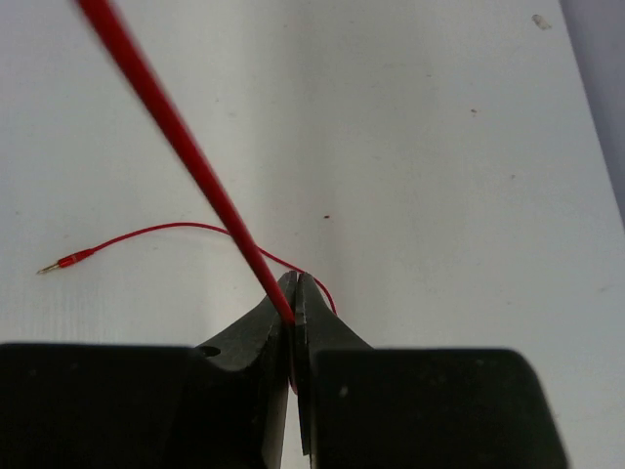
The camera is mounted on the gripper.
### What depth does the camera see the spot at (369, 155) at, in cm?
39.5 cm

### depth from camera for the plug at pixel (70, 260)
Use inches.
11.4 in

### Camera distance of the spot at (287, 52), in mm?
395 mm

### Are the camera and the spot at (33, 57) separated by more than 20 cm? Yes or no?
yes

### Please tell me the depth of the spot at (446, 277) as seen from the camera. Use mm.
388 mm

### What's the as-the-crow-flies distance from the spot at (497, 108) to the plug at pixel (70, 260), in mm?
485 mm

